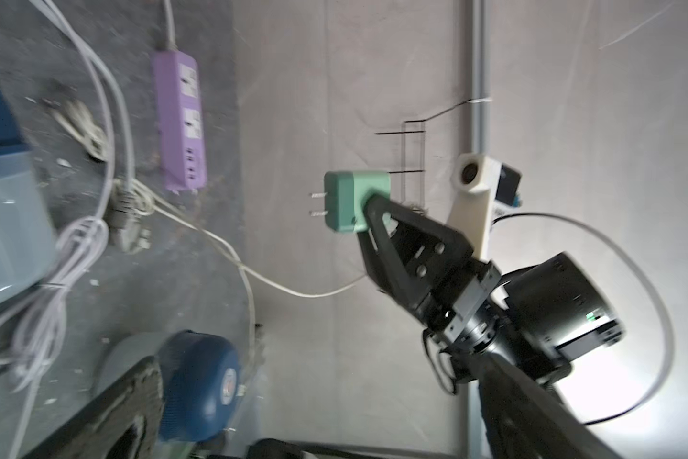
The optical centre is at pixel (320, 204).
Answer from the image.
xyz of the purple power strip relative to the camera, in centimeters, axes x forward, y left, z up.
(38.4, 17.2, 12.4)

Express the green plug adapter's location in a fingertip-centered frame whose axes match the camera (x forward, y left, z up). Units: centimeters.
(12.8, -1.9, 5.7)

